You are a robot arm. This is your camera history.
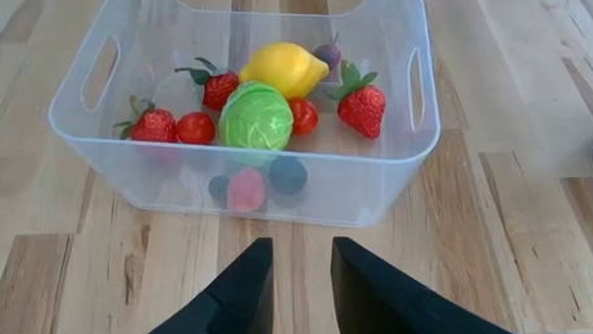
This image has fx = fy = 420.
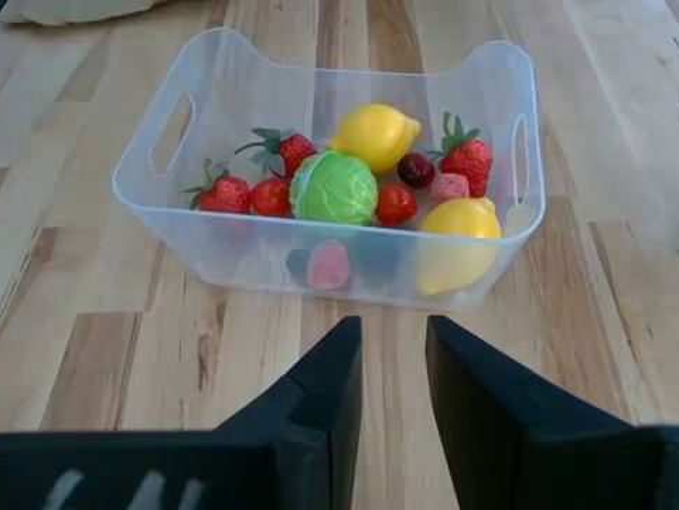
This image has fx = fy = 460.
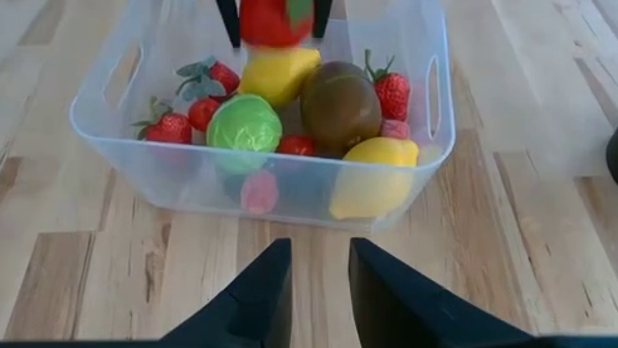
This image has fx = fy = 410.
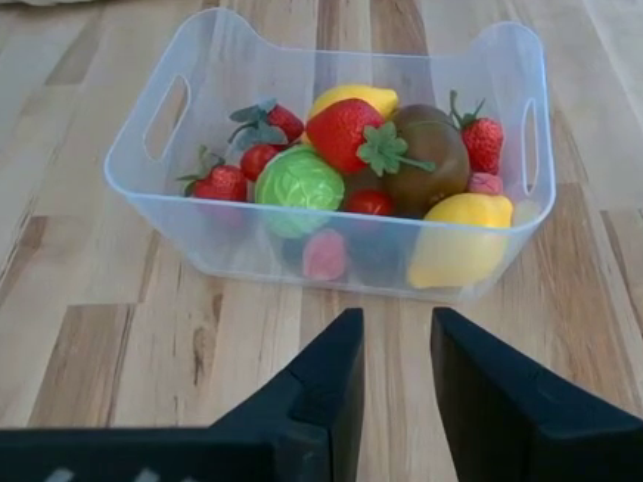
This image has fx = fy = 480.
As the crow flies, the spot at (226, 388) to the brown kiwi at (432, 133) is 171 millimeters.
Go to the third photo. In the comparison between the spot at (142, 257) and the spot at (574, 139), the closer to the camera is the spot at (142, 257).
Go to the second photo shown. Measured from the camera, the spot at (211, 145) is 318 millimeters away.
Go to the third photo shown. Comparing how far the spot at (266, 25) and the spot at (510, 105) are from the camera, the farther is the spot at (510, 105).
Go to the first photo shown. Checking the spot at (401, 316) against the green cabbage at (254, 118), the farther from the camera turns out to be the green cabbage at (254, 118).
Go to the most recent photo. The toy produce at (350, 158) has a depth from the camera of 262 millimeters.
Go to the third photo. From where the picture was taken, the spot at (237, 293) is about 73 millimeters away.
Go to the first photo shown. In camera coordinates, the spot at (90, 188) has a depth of 275 millimeters.
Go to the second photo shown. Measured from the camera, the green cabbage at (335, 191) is 253 millimeters away.
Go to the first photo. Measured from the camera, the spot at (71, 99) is 229 millimeters away.
